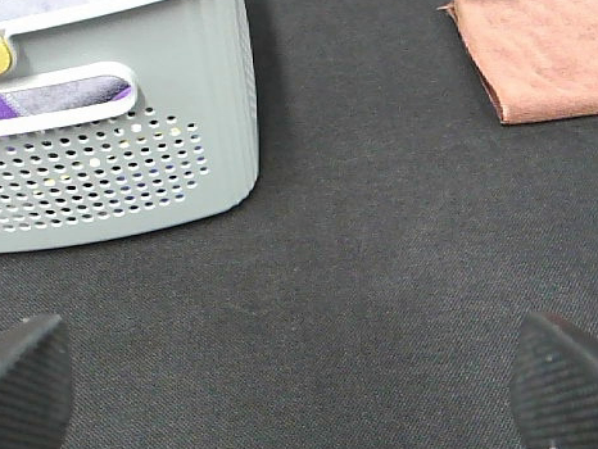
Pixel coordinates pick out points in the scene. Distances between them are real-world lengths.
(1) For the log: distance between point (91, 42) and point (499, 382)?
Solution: They're about 27.7 centimetres apart.
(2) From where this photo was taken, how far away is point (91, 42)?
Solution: Close to 29.5 centimetres.
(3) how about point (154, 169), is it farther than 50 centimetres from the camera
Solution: no
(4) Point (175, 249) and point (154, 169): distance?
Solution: Roughly 6.8 centimetres.
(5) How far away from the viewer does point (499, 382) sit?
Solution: About 35.7 centimetres.
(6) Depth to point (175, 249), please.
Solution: Around 42.5 centimetres.
